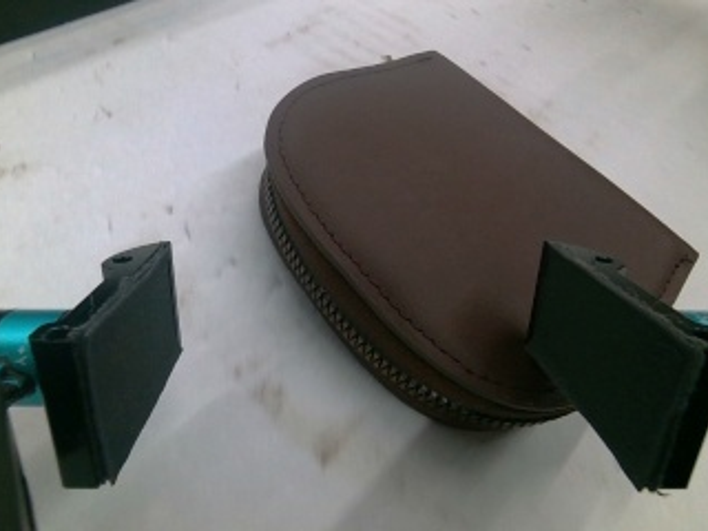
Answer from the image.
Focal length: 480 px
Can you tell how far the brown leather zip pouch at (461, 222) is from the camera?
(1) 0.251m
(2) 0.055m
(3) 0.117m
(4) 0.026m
3
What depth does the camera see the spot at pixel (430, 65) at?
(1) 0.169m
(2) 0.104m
1
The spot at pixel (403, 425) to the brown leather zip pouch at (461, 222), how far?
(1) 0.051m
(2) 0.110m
1
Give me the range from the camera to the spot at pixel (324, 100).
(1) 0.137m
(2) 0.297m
1
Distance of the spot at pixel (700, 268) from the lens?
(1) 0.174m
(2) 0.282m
1
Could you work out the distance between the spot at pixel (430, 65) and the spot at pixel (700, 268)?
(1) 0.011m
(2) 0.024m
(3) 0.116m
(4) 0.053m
3
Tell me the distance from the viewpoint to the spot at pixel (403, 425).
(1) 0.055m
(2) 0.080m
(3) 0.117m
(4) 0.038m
3
